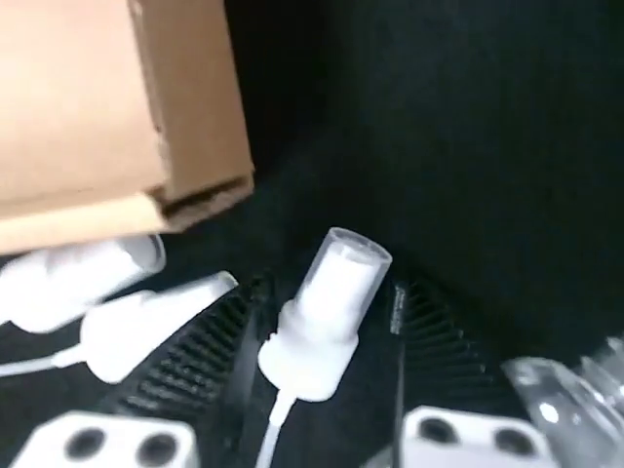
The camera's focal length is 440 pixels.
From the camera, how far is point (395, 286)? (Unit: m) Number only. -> 0.118
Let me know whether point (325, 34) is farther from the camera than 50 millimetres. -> Yes
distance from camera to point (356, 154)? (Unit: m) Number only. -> 0.118
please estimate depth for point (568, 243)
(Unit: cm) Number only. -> 11.3
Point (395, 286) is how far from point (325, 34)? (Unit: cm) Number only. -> 6.8
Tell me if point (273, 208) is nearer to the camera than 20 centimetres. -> Yes
